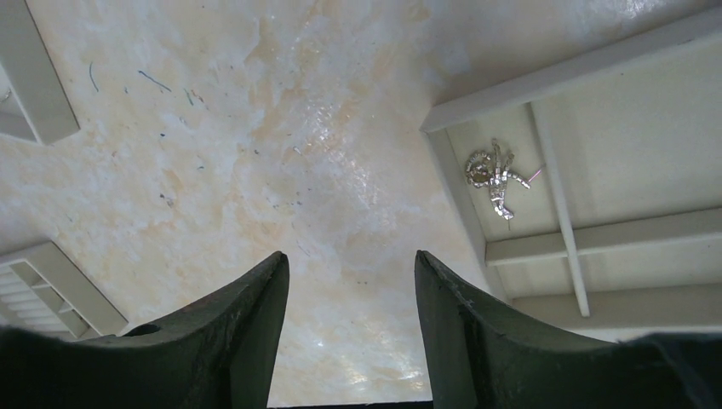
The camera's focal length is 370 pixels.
Q: The beige compartmented tray at (633, 106) sideways from the fingers: how far (inches)? Tell me briefly.
A: 5 in to the right, roughly.
